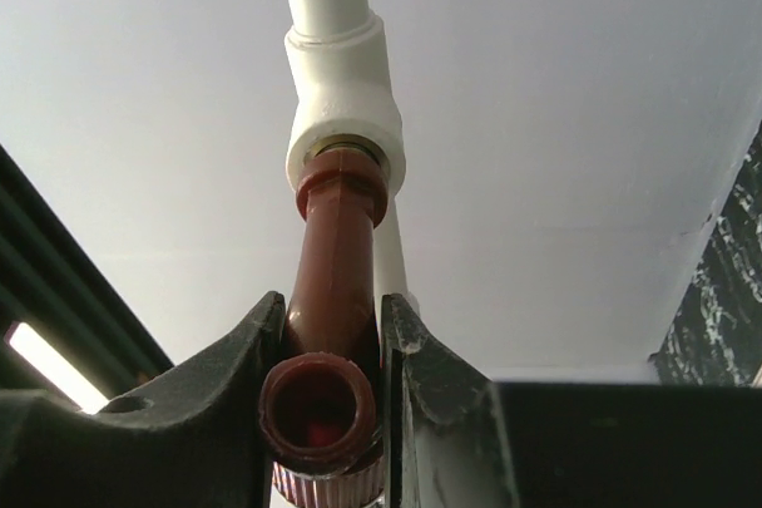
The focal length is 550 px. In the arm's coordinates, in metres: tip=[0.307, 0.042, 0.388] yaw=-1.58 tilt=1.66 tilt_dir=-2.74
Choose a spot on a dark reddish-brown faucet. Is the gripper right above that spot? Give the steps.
Dark reddish-brown faucet: at (320, 424)
Where the gripper would land: right of the picture
Offset right in the picture ≈ -0.033 m
Offset up in the picture ≈ 0.030 m
Picture right, in the arm's axes = (cos(yaw), sin(yaw)) = (cos(-1.58), sin(-1.58)) = (-0.009, -1.000)
Picture up, in the arm's axes = (-sin(yaw), cos(yaw)) = (1.000, -0.009)
Move = offset right × picture right + offset up × picture up = -0.033 × (-0.009, -1.000) + 0.030 × (1.000, -0.009) = (0.030, 0.033) m
New position = tip + move = (0.307, 0.042) + (0.030, 0.033) = (0.337, 0.075) m
Length of the move = √(0.030² + 0.033²) = 0.045 m
Lined up (within 0.02 m)? 0.045 ≥ 0.02, so no
